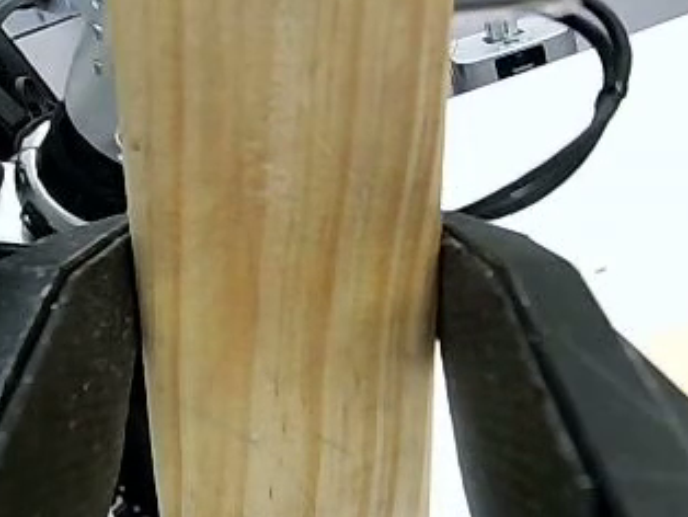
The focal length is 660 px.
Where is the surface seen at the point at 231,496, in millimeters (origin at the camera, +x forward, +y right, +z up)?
(100, -17, -34)

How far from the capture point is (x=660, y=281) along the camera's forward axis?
325 millimetres

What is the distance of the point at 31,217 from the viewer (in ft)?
0.974

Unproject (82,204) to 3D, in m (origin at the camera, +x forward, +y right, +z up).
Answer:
(0.276, -0.112, 0.023)

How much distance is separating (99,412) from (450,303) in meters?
0.045

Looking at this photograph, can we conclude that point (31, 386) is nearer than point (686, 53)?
Yes

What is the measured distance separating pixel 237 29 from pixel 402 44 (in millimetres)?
19

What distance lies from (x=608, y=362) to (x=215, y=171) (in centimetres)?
4.8

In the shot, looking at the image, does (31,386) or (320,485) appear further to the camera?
(320,485)

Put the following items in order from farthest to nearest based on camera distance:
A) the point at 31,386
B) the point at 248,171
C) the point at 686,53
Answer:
the point at 686,53 → the point at 248,171 → the point at 31,386

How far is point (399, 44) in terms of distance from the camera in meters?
0.077

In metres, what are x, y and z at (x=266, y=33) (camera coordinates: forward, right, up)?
(0.076, -0.009, 0.026)

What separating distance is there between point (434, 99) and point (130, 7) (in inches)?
1.50

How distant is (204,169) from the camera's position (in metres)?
0.082

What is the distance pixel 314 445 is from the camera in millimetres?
97

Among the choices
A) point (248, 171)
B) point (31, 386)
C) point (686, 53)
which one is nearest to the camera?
point (31, 386)

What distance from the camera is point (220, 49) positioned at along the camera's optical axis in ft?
0.250

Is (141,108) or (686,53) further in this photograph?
(686,53)

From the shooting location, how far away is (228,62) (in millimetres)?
77

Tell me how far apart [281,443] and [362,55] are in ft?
0.180

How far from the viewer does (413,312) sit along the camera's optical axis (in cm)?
9.0

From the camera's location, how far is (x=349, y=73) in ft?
0.256
